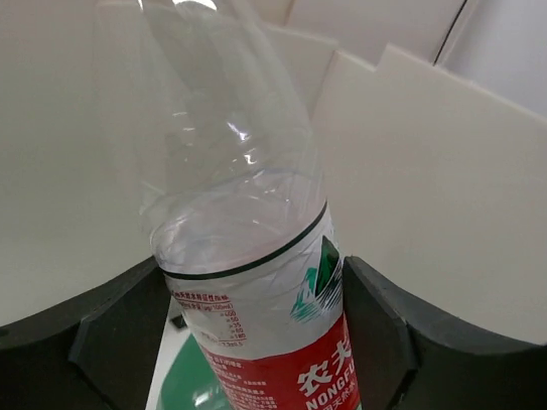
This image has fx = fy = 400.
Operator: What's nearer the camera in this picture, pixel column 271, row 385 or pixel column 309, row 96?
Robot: Pixel column 271, row 385
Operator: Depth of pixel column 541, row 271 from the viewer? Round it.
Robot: 51 centimeters
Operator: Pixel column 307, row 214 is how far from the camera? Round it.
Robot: 13 centimeters
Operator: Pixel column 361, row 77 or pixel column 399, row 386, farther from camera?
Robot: Pixel column 361, row 77
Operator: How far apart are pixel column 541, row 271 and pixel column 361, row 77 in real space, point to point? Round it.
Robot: 38 centimeters
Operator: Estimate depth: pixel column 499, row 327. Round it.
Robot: 57 centimeters
